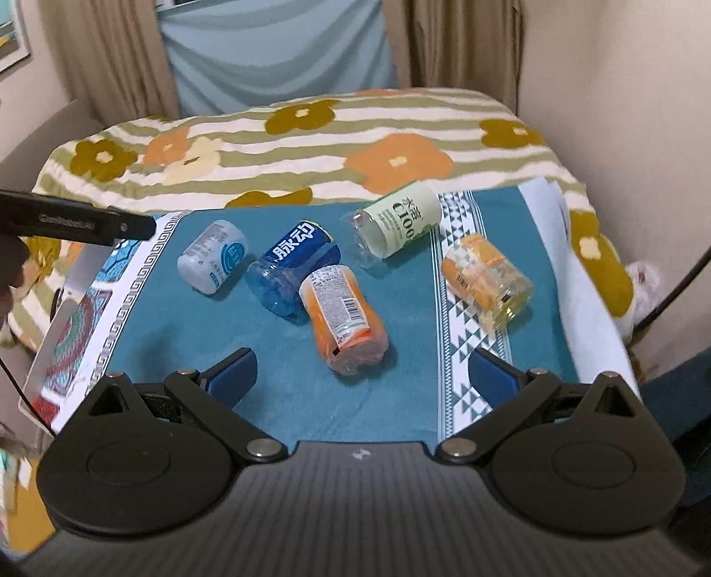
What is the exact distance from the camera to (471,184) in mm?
717

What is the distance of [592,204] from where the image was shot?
0.810 m

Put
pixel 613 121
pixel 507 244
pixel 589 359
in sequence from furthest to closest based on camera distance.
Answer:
pixel 613 121, pixel 507 244, pixel 589 359

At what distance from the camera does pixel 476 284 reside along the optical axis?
0.921 feet

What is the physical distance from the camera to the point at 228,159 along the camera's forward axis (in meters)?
0.944

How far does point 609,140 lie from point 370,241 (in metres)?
0.803

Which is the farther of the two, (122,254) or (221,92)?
(221,92)

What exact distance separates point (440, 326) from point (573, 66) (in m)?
0.993

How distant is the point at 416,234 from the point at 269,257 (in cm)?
15.8

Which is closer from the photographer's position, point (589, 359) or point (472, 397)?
point (589, 359)

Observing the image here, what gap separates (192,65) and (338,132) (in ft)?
3.306

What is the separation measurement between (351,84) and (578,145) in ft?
3.485

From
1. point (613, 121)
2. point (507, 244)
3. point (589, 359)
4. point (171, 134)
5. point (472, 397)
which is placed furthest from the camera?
point (171, 134)

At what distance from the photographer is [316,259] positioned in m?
0.321

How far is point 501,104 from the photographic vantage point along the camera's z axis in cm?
107.3

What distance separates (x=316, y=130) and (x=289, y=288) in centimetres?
82.2

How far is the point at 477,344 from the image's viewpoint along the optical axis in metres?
0.293

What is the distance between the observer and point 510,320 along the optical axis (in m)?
0.301

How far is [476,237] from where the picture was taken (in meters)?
0.304

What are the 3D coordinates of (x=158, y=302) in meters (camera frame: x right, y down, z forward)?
(-0.260, 0.039, 0.370)

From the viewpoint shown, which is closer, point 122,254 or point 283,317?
point 283,317

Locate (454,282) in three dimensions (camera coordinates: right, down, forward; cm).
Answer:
(9.0, 0.9, 30.8)

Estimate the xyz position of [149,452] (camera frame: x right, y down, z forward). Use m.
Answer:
(-0.040, 0.034, 0.047)
